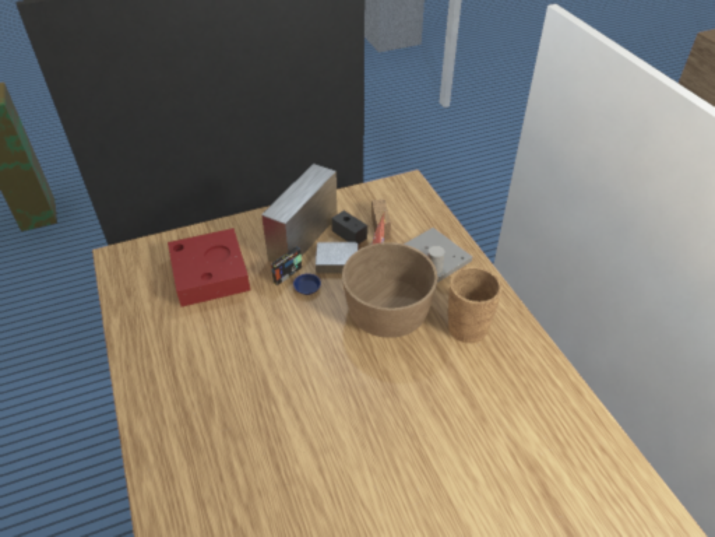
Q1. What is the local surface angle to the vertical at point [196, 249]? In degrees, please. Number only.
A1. 90

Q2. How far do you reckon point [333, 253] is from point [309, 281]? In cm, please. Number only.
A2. 7

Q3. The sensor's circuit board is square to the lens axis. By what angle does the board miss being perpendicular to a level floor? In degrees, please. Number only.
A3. 45

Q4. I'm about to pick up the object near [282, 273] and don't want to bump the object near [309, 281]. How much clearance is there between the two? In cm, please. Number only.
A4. 2

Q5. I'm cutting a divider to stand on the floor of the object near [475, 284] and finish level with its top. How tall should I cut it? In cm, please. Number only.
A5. 10

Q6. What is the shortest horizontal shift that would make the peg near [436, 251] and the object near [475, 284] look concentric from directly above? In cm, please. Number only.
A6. 14

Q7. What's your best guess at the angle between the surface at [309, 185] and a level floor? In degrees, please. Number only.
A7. 1

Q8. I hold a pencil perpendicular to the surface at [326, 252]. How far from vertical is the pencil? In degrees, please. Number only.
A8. 0

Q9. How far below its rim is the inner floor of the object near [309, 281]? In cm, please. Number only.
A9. 1

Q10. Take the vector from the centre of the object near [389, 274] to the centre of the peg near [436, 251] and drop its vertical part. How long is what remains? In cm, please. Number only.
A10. 13

